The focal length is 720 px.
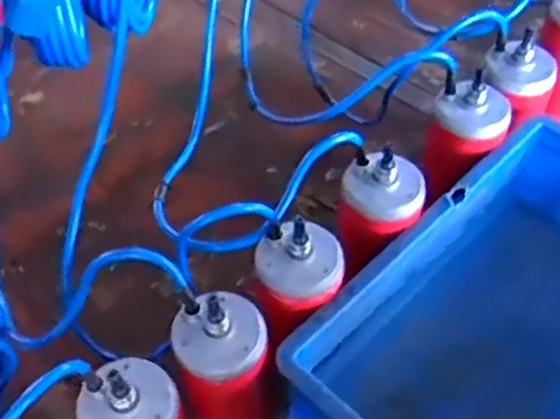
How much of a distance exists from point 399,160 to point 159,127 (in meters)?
0.354

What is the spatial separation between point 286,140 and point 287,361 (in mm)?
400

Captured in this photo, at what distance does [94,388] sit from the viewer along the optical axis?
0.530 m

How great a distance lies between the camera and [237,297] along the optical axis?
23.27 inches

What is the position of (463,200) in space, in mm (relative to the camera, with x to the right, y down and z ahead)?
(172, -8, 690)

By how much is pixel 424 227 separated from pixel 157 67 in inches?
17.69

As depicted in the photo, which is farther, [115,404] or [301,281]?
[301,281]

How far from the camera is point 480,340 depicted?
0.704 meters

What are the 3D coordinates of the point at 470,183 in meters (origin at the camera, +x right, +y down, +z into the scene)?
(0.181, -0.025, 0.700)

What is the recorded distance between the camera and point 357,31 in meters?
1.095

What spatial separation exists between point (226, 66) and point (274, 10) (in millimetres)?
152

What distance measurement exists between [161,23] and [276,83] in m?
0.224

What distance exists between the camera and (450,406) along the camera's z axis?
0.691 m

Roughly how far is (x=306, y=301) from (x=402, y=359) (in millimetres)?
138

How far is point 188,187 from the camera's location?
0.860 metres

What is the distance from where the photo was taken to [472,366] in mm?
695

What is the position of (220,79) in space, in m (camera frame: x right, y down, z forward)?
(-0.082, -0.179, 0.989)

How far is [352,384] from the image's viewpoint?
674 mm

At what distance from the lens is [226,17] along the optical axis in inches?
43.55
